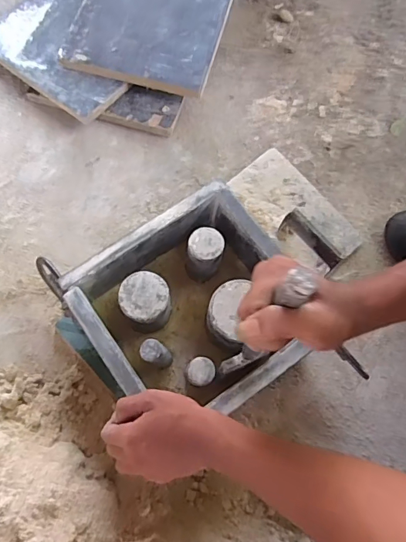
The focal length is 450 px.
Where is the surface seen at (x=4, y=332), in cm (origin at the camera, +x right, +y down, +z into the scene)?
(-27.9, 8.7, 62.0)

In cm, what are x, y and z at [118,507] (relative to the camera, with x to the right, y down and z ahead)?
(-9.8, 27.1, 50.2)

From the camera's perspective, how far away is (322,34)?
81.8 cm

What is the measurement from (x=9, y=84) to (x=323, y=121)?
52.3cm

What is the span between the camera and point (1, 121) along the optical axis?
0.715m

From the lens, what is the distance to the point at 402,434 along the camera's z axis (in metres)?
0.602

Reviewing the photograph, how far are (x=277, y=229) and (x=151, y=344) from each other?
0.288 m

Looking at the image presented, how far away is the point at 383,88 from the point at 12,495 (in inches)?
31.89

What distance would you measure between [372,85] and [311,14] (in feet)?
0.594

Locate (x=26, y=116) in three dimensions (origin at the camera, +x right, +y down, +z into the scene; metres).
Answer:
(-0.284, -0.245, 0.721)

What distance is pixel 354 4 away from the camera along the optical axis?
0.840 m

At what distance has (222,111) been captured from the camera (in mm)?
751

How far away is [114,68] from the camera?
71.4 cm

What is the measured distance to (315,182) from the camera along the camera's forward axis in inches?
28.26

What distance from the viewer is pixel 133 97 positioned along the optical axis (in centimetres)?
72.8

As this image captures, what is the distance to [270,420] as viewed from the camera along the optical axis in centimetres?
59.8
